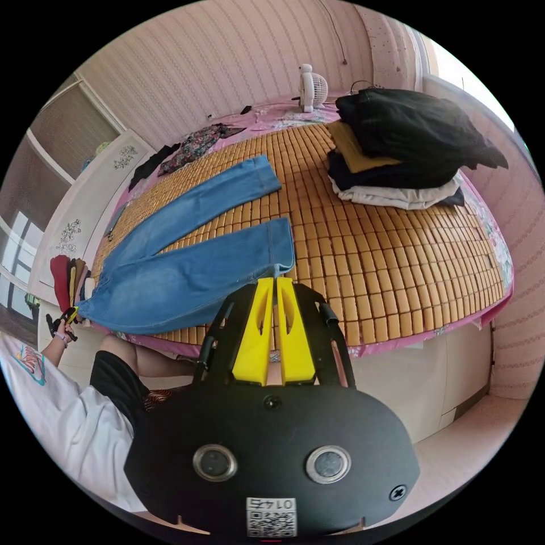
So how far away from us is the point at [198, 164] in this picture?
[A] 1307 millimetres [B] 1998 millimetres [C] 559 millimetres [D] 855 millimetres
[C]

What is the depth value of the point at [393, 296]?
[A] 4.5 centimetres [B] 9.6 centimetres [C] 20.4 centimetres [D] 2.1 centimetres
[C]

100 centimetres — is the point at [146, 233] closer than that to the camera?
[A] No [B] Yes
[B]

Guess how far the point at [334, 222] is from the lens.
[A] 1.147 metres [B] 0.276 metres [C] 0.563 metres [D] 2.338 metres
[B]

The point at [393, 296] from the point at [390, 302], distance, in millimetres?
12 millimetres.

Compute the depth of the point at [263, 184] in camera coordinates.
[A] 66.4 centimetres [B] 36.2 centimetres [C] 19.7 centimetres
[B]

